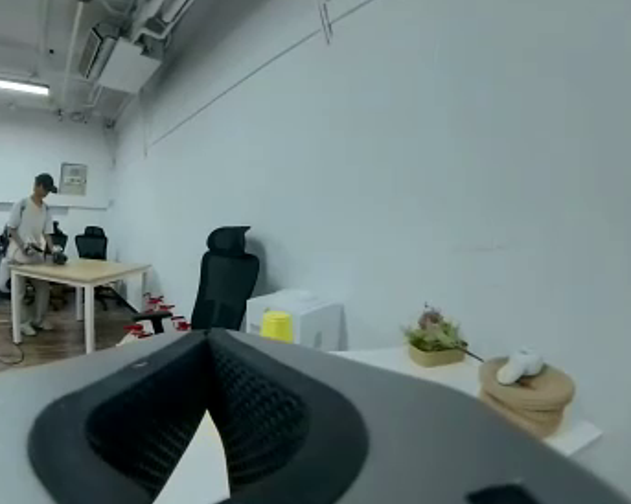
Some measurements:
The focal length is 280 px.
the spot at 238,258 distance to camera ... 149.3 centimeters.
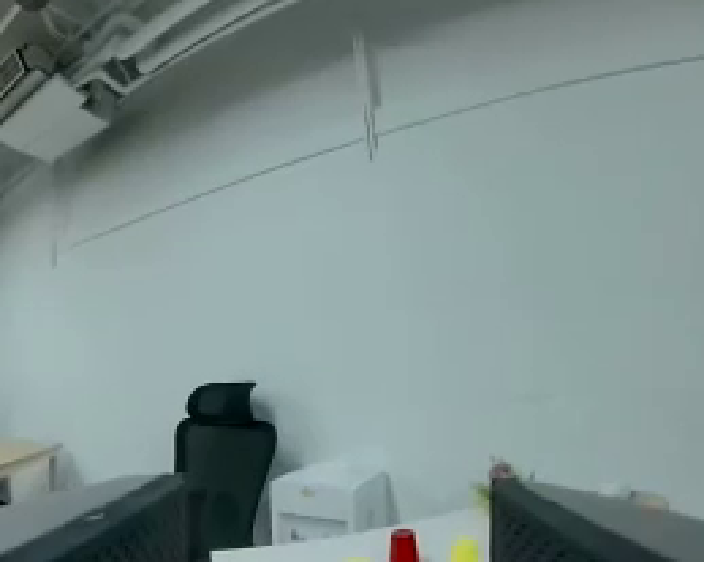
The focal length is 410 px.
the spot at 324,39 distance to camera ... 200.7 centimeters.
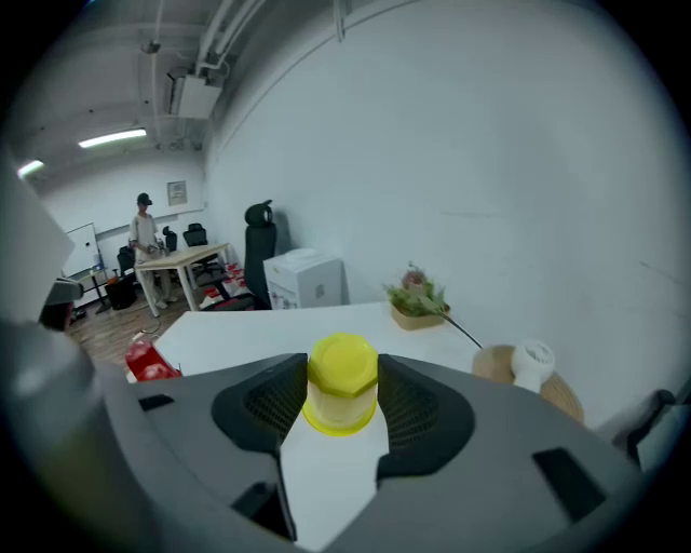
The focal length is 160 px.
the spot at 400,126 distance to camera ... 47.0 centimeters.
